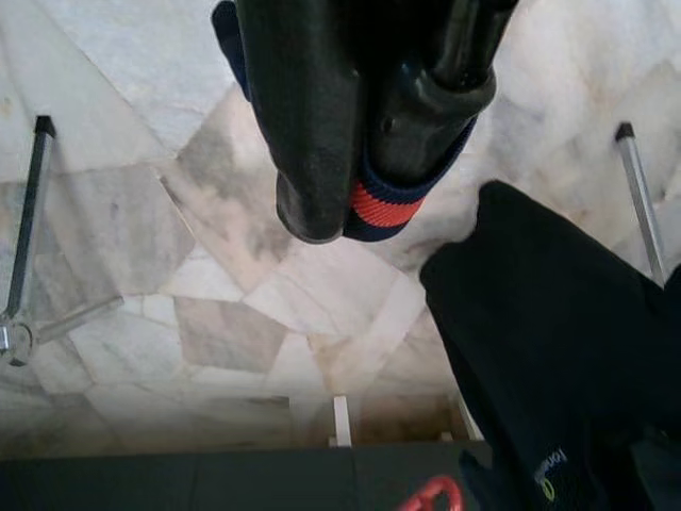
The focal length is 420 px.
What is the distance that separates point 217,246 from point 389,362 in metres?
0.611

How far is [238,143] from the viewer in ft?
2.631

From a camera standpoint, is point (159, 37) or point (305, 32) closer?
point (305, 32)

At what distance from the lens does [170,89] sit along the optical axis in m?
0.735

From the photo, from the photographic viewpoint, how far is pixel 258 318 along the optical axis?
3.577 ft

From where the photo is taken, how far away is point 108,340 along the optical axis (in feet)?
3.548

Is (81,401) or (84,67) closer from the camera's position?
(84,67)

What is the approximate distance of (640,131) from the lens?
0.851 m

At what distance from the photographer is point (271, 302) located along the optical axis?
1060 millimetres

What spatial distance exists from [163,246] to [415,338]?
69.4 centimetres

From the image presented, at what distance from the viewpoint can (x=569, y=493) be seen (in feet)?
1.614

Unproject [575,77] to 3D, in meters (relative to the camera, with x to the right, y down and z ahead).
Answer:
(0.432, -0.343, 0.777)

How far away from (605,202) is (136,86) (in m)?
0.987

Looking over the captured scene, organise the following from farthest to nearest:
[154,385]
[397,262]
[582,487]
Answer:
[154,385], [397,262], [582,487]

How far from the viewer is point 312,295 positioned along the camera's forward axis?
3.469 ft

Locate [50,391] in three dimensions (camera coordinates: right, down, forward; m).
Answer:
(-0.806, 0.354, 1.178)

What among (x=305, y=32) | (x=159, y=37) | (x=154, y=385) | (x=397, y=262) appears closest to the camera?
(x=305, y=32)

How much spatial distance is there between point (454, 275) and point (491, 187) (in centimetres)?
18.5

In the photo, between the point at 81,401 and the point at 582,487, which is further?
the point at 81,401

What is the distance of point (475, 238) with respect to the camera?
0.835m

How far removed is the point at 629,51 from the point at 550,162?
0.735 ft

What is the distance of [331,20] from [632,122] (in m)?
0.983

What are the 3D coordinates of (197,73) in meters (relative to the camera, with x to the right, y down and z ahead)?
(-0.244, -0.324, 0.723)
